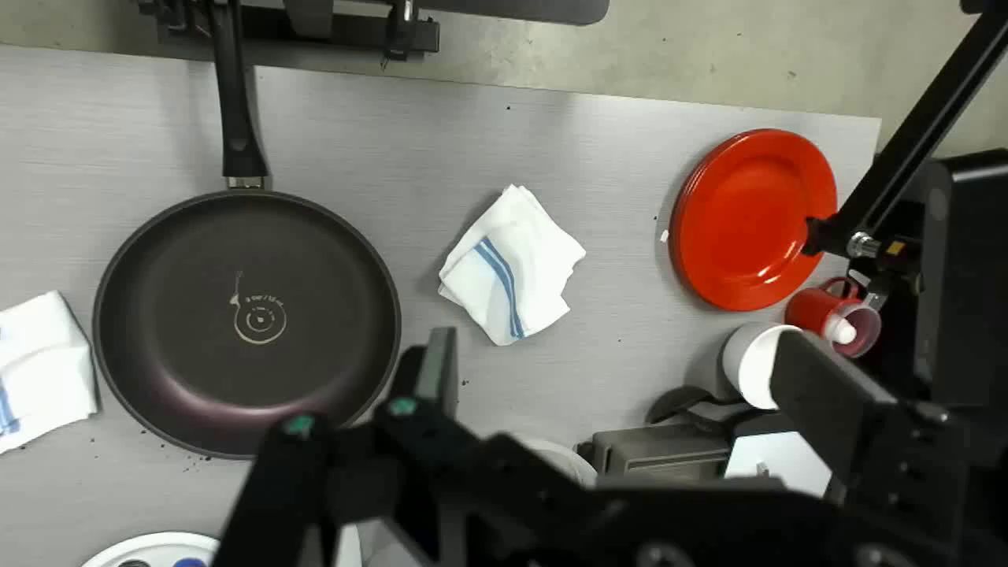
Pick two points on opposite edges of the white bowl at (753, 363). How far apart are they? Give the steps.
Actual size ≈ 11.7 cm
Edges: (744, 399), (768, 322)
Size in the image = √((768 − 744)² + (399 − 322)²) = 81 px
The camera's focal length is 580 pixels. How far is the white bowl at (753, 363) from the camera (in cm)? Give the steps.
Distance = focal length × actual size ÷ size in the image = 580 × 11.7 ÷ 81 = 83.8 cm
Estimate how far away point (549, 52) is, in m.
1.576
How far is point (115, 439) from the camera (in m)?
0.681
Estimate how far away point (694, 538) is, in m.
0.085
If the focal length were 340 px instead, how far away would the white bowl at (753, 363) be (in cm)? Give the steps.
Distance = focal length × actual size ÷ size in the image = 340 × 11.7 ÷ 81 = 49.1 cm
